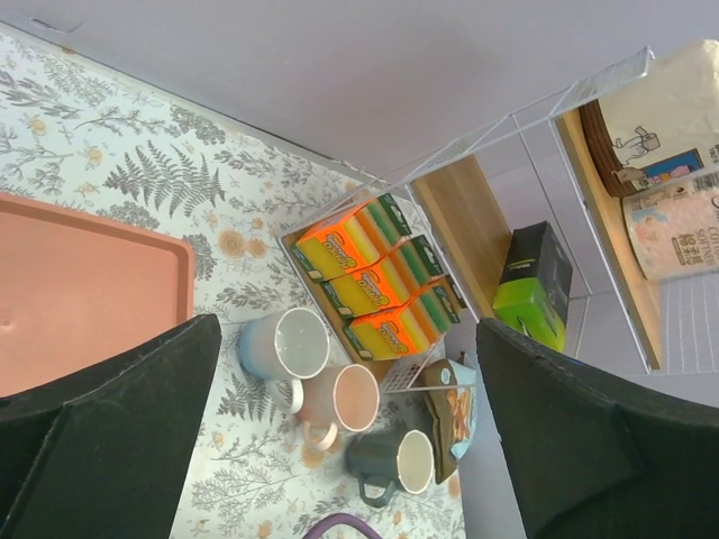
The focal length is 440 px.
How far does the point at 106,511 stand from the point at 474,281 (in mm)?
513

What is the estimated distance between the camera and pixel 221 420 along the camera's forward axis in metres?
0.54

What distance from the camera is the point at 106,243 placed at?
1.541 ft

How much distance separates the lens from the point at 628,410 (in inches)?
2.78

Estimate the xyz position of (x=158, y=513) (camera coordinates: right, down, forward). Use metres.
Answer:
(-0.046, 0.058, 0.105)

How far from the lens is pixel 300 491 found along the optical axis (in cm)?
59.6

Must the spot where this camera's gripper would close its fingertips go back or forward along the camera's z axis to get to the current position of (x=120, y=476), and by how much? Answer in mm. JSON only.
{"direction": "back", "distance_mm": 62}

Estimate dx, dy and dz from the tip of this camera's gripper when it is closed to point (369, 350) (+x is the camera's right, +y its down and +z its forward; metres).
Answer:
(0.030, 0.104, 0.548)

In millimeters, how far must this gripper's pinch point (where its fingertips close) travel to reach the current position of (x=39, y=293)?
400

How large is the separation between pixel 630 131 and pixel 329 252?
377 mm

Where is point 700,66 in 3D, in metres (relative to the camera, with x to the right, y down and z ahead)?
(0.307, -0.182, 0.383)

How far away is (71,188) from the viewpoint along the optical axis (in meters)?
0.47

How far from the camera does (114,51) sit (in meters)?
0.53

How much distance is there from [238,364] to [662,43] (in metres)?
0.74

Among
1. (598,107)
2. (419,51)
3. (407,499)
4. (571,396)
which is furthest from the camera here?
(407,499)

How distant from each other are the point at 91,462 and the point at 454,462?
0.73m

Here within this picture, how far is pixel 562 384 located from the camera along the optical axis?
89 mm

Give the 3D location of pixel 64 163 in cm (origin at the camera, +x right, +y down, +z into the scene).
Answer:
(-31.2, -12.0, 47.5)

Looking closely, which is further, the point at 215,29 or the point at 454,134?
the point at 454,134

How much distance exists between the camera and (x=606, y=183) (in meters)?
0.46

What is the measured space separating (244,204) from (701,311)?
2.247 ft

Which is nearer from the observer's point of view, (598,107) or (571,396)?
(571,396)

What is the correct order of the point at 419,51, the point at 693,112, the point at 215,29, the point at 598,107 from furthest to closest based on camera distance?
1. the point at 419,51
2. the point at 215,29
3. the point at 598,107
4. the point at 693,112

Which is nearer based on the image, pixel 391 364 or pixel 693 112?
pixel 693 112

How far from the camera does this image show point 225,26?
515 millimetres

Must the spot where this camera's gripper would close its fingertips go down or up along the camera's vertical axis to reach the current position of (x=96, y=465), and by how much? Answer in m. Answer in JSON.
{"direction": "down", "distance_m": 0.017}

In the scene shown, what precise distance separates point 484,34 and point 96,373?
62.5 centimetres
